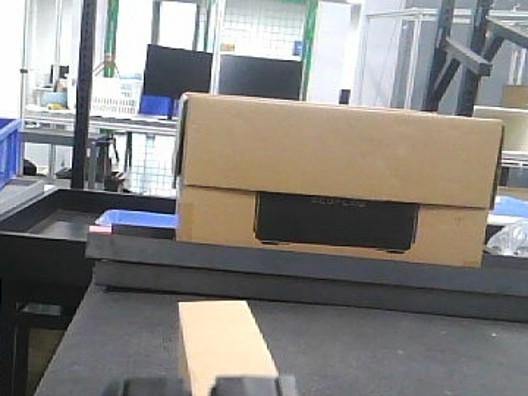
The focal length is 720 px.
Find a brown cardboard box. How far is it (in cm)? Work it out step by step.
Location: (336, 179)
Endpoints: (179, 165), (493, 193)
Size in the image = √((493 − 179)² + (193 − 165)²) = 315 px
Real size ≈ 47.1 cm
Depth = focal length × real size / size in the image = 720 × 47.1 / 315 = 107.7 cm
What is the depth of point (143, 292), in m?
1.101
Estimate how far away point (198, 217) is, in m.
1.094
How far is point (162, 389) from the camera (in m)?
0.100
